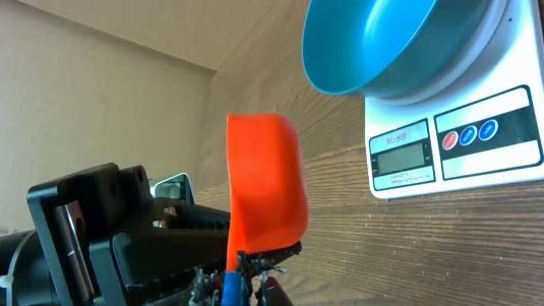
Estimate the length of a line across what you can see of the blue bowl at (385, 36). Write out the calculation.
Physical size ≈ 14.5 cm
Edge pixels: (303, 43), (465, 43)
Size in pixels = 465 − 303 = 162 px
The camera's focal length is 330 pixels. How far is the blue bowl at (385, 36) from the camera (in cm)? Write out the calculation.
Distance = focal length × physical size / size in pixels = 330 × 14.5 / 162 = 29.5 cm
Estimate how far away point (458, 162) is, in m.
0.26
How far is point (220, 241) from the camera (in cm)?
13.9
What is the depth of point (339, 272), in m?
0.38
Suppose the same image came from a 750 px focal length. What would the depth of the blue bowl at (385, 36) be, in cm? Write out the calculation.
Distance = focal length × physical size / size in pixels = 750 × 14.5 / 162 = 67.1 cm
